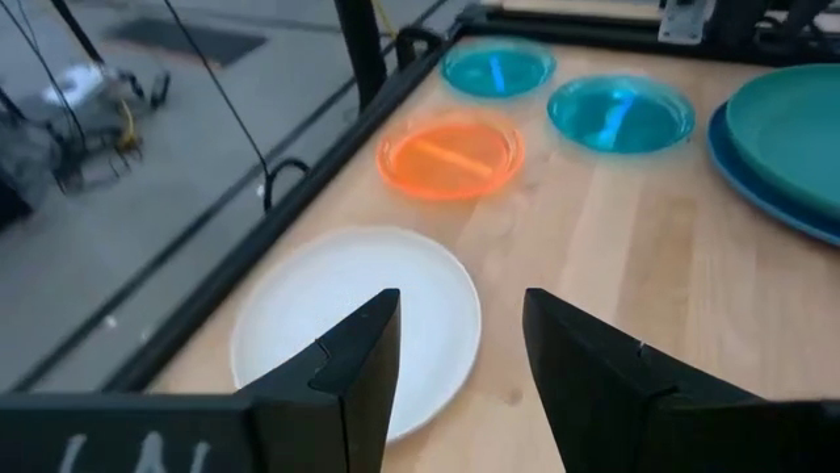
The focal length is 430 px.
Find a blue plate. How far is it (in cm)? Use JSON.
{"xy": [811, 222], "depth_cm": 34.3}
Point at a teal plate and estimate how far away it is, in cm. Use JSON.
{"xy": [782, 111], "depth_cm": 44.9}
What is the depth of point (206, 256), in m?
1.62
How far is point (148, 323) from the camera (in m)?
1.43
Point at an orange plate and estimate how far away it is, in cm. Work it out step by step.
Pixel: (450, 155)
Edges: (377, 155), (523, 155)
Apparent size = 523 - 377 = 146 px
Real size ≈ 15.9 cm
Distance = focal length × real size / apparent size = 430 × 15.9 / 146 = 46.8 cm
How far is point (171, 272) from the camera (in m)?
1.58
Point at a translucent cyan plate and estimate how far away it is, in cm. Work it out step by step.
Pixel: (620, 113)
Edges: (549, 114), (693, 114)
Apparent size = 693 - 549 = 144 px
Real size ≈ 15.5 cm
Distance = focal length × real size / apparent size = 430 × 15.5 / 144 = 46.3 cm
